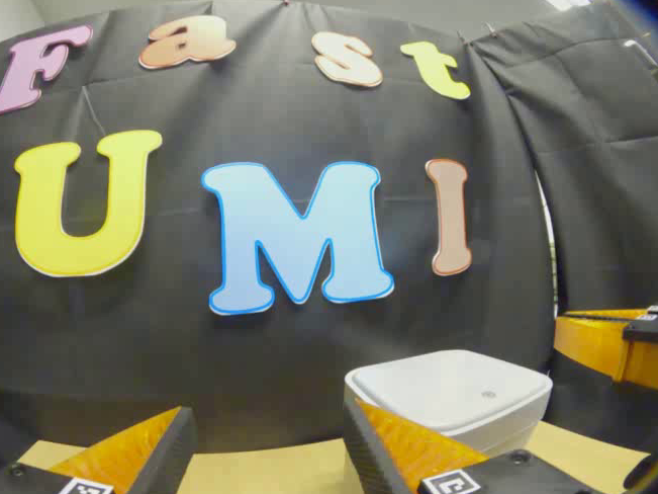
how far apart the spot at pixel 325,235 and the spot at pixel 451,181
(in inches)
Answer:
Estimated: 13.9 inches.
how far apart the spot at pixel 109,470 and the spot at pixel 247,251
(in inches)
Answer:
Estimated: 20.7 inches.
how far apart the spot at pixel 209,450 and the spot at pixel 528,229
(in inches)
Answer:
Estimated: 39.7 inches.
